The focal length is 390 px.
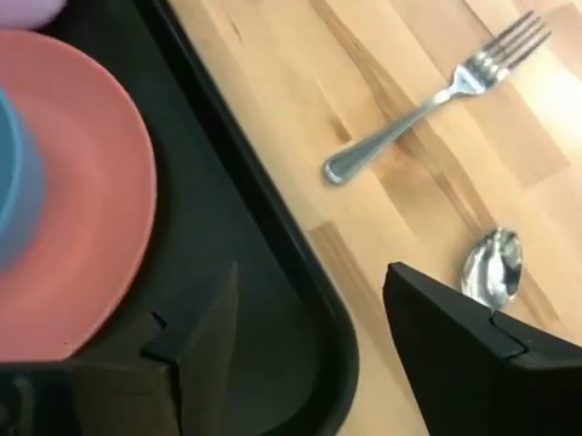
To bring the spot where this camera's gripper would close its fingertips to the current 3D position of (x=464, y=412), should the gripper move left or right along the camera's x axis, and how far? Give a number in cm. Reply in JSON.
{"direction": "right", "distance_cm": 2.3}

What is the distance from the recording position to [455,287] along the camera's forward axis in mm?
270

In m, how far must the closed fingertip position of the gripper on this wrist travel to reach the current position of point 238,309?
0.161

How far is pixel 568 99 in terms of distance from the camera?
0.993 ft

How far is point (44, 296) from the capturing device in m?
0.251

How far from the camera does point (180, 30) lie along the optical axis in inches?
11.12

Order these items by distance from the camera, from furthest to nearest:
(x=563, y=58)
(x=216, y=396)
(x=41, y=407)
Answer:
(x=563, y=58)
(x=216, y=396)
(x=41, y=407)

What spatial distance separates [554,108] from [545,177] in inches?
2.24

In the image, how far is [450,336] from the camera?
2.96 inches

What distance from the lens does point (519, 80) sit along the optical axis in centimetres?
30.5

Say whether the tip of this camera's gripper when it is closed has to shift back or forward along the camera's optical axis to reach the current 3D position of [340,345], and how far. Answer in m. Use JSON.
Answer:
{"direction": "forward", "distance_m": 0.134}

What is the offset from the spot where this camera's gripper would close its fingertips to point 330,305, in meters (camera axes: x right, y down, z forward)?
(0.016, 0.036, 0.136)

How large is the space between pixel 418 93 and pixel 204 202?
17.9cm

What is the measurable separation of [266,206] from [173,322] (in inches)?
7.59

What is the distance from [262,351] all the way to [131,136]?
0.167m

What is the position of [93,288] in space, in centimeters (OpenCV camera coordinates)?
(-12.3, 4.4, 24.4)

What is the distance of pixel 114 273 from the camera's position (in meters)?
0.243

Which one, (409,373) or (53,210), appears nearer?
(409,373)

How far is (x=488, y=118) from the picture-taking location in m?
0.297

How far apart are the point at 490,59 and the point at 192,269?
27.4 centimetres

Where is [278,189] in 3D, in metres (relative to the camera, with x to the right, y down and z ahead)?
(-0.009, -0.020, 0.280)

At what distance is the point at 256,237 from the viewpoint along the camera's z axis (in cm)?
26.8

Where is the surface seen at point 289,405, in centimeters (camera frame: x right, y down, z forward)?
(-0.1, 11.7, 24.7)

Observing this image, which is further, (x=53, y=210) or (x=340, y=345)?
(x=53, y=210)

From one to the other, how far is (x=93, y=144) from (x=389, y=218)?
0.695 feet

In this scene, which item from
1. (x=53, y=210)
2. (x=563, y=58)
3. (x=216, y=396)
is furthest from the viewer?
(x=563, y=58)

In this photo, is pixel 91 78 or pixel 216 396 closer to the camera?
pixel 216 396
